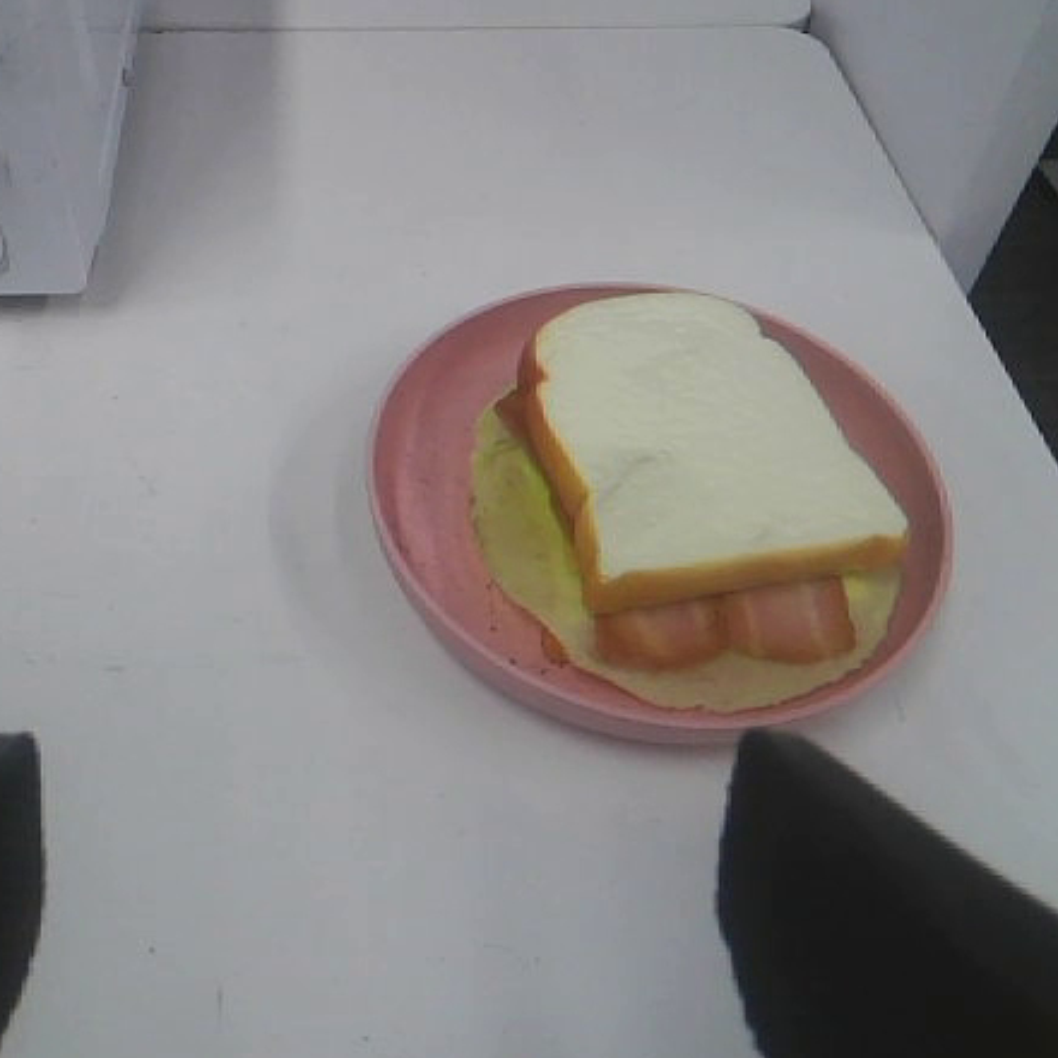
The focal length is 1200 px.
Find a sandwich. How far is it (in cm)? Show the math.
Position in the image: (679, 506)
Edges: (543, 324), (802, 692)
Size in the image = √((802 − 543)² + (692 − 324)²) = 450 px
Actual size ≈ 16.1 cm
Depth = focal length × actual size / size in the image = 1200 × 16.1 / 450 = 42.9 cm
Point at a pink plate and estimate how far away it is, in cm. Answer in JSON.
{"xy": [426, 414], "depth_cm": 47.2}
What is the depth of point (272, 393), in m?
0.500
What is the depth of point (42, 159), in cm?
45.8
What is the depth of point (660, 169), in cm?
60.8
